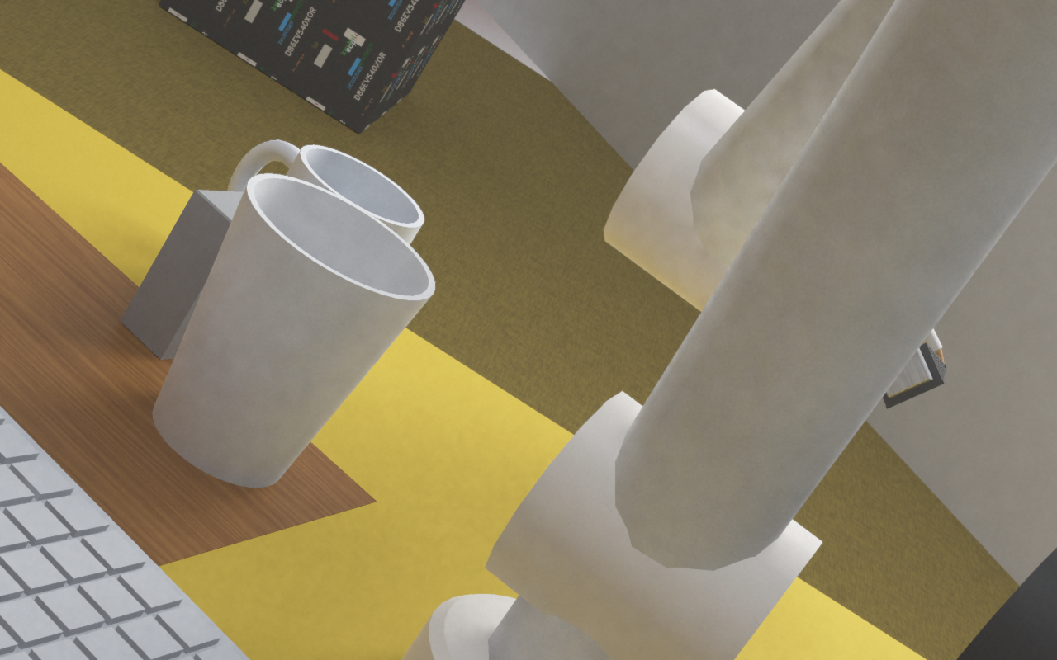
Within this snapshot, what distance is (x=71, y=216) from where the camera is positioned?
0.845m

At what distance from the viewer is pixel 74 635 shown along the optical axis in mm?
554

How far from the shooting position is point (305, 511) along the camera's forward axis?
73.1 centimetres

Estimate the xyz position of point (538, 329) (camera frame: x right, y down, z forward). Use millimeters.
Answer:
(19, -1, 3283)

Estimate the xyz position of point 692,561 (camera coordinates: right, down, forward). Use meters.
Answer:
(0.053, 0.075, 0.589)

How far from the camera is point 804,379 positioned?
1.760 feet

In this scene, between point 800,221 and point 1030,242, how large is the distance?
3394mm

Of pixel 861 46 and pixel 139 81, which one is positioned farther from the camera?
pixel 139 81

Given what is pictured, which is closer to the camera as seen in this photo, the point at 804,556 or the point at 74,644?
the point at 74,644

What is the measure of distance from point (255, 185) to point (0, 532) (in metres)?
0.186

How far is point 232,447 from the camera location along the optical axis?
0.707 m

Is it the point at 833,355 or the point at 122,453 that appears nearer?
the point at 833,355

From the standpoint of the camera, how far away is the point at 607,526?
1.957ft

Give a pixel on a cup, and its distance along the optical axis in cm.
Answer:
[285, 328], 68.1 cm

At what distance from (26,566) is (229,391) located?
0.146 meters

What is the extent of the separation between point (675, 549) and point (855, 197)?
0.469 feet

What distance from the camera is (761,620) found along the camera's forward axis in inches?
23.07

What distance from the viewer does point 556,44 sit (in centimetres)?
515.0
